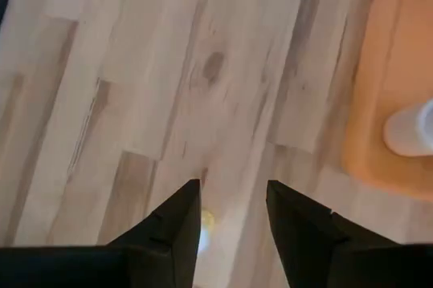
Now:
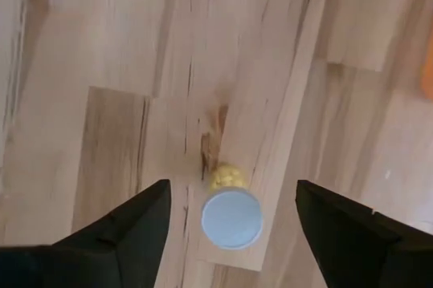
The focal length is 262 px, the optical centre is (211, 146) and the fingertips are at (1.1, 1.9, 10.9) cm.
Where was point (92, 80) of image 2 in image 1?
[124, 147]
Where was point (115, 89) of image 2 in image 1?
[137, 153]
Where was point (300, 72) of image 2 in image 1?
[257, 150]
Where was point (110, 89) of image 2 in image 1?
[134, 153]
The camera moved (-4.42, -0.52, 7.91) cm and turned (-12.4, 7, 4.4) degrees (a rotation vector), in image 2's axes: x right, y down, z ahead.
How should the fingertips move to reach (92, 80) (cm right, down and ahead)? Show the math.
In image 1: (124, 147)
Lens distortion: small, but there's too little parallax to triangulate reliably
Depth ≈ 16.3 cm
Right of the camera = (x - centre x) * depth / focal length = (92 - 211) * 16.3 / 262 = -7.4 cm
Down from the camera = (y - centre y) * depth / focal length = (80 - 146) * 16.3 / 262 = -4.1 cm
Offset = (right, down, depth) - fingertips = (-7.4, -4.1, 16.3) - (1.1, 1.9, 10.9) = (-8.5, -6.0, 5.4) cm
Between the fingers? no
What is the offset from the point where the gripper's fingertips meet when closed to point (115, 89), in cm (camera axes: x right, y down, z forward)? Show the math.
In image 1: (137, 153)
Lens distortion: small
Without the rotation = (137, 153) rotated by (12.4, -7, -4.4) degrees = (98, 102)
Shift in x = 98 - 115 = -17 px
Pixels from centre = 98 - 211 = -113 px
Depth = (focal length * move right - pixels from centre * move ahead) / shift = (262 * (-4.42) - (-113) * 7.91) / (-17) = (-1158.04 - (-893.83)) / (-17) = -264.21 / (-17) = 15.5 cm
Right of the camera = (x - centre x) * depth / focal length = (115 - 211) * 15.5 / 262 = -5.7 cm
Down from the camera = (y - centre y) * depth / focal length = (89 - 146) * 15.5 / 262 = -3.4 cm
Offset = (right, down, depth) - fingertips = (-5.7, -3.4, 15.5) - (1.1, 1.9, 10.9) = (-6.8, -5.3, 4.6) cm
Between the fingers? no
